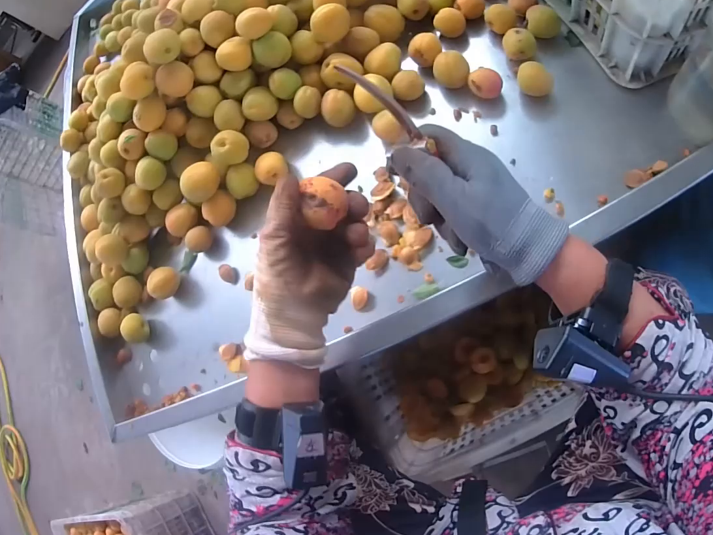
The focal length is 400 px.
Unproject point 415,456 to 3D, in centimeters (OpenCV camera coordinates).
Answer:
(9.1, 29.1, 56.3)

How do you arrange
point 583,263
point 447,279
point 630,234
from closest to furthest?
point 583,263 → point 447,279 → point 630,234

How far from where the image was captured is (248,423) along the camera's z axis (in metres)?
0.299

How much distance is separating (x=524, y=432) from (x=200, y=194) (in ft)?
1.683

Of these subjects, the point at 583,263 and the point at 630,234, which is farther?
the point at 630,234

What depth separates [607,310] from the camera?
219 millimetres

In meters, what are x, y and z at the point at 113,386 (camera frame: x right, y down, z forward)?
(-0.365, 0.183, 0.503)

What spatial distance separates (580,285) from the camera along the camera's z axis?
0.228 metres

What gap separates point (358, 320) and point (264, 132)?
252 mm

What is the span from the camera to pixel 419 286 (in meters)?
0.409

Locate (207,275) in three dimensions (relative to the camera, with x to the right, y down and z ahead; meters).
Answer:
(-0.199, 0.011, 0.512)

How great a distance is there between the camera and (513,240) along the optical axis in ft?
0.755

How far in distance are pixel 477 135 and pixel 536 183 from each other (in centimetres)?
8.4

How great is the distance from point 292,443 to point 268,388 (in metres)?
0.055

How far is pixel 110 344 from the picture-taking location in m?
0.515

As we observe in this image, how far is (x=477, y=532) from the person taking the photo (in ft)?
1.103

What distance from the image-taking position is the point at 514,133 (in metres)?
0.402

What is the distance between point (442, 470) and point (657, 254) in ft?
1.587

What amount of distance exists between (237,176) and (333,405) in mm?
312

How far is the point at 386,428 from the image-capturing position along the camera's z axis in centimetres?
55.7

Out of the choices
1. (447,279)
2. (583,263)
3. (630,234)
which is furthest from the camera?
(630,234)

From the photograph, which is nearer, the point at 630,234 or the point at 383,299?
the point at 383,299

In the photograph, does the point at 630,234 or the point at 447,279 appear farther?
the point at 630,234
